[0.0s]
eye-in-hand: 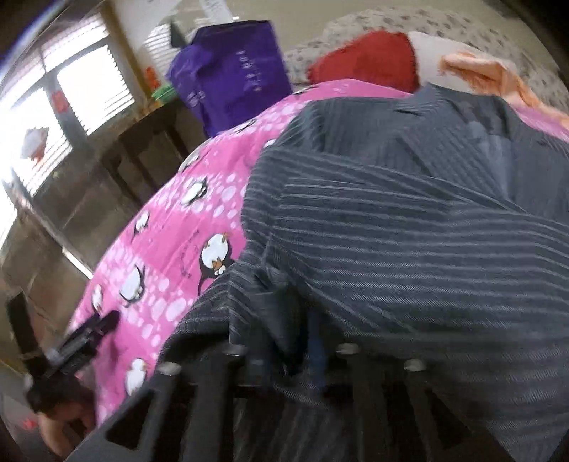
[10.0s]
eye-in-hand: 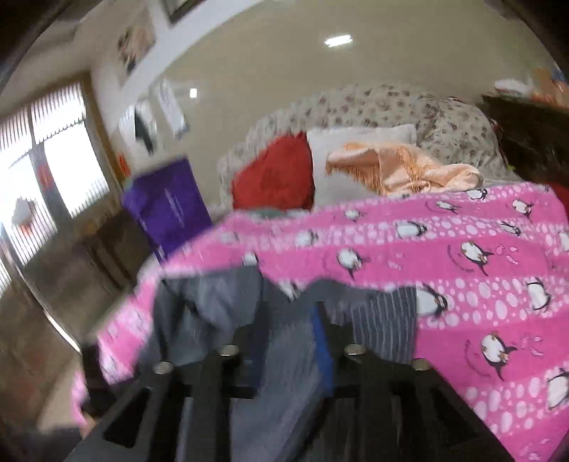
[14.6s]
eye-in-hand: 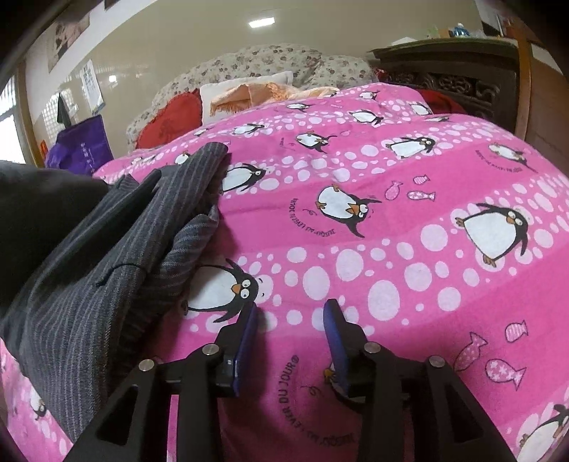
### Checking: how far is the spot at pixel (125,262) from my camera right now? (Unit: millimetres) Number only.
104

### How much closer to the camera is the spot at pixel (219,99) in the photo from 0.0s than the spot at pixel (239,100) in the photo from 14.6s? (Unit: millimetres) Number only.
177

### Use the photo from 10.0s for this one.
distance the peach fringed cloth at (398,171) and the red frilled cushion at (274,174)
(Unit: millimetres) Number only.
467

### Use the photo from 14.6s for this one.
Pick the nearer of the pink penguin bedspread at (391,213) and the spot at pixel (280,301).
spot at pixel (280,301)

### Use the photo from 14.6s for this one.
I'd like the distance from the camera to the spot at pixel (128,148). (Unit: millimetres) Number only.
920

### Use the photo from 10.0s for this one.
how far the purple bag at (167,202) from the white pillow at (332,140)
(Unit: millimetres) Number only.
621

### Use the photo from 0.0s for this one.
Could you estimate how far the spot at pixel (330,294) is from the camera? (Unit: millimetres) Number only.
119

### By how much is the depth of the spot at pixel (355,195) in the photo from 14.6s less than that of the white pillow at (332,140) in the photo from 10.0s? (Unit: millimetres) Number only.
516

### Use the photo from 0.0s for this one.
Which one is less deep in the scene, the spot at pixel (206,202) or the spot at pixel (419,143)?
spot at pixel (419,143)

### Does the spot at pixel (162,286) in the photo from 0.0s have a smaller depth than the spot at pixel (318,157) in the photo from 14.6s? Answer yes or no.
Yes.

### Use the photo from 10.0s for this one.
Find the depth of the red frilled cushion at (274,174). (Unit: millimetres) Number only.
817

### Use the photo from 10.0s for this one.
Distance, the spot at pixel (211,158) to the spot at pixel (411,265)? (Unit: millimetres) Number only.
1479

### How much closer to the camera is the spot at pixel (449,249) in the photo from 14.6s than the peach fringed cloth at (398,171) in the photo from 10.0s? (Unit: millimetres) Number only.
429

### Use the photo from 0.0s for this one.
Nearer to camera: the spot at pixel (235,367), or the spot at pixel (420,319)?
spot at pixel (235,367)

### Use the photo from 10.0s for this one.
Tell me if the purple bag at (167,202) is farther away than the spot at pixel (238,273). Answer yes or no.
Yes.

